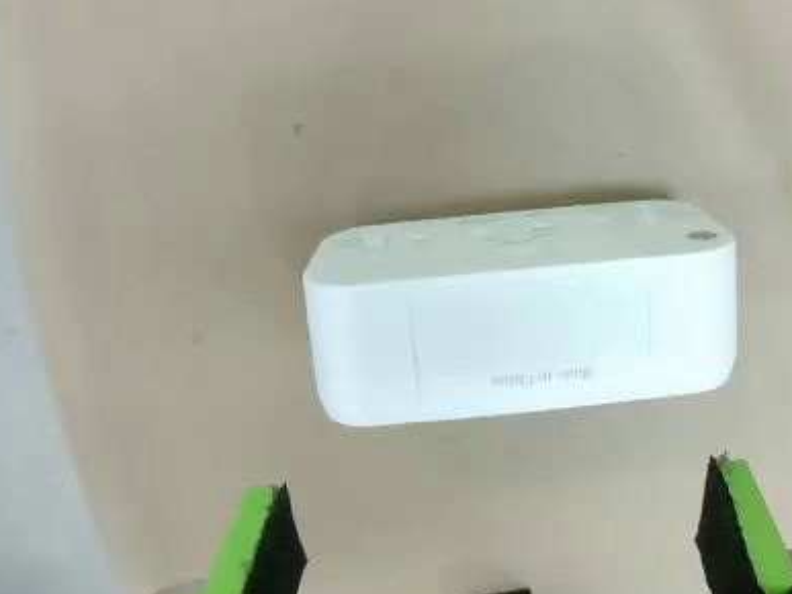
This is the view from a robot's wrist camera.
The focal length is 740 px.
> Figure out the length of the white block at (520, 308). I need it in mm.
130 mm
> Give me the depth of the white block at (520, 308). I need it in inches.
8.4 in
